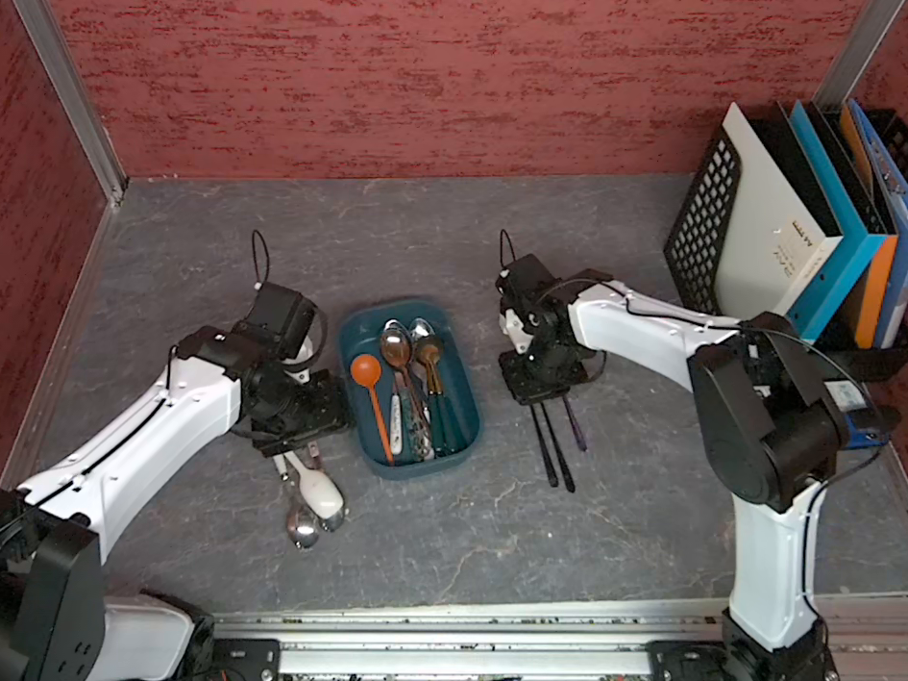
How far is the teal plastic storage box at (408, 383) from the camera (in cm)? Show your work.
Endpoints: (390, 297), (427, 469)
Actual span ~ 23.8 cm
Apparent span = sqrt((427 - 390)**2 + (469 - 297)**2) = 176 px
Focal length ~ 700 px
Distance = focal length * actual span / apparent span = 700 * 23.8 / 176 = 94.7 cm
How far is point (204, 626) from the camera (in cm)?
67.1
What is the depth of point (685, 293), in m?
1.07
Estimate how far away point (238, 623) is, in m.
0.81
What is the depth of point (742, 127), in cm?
87.9
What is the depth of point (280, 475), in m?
0.89
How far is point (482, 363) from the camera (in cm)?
100.9
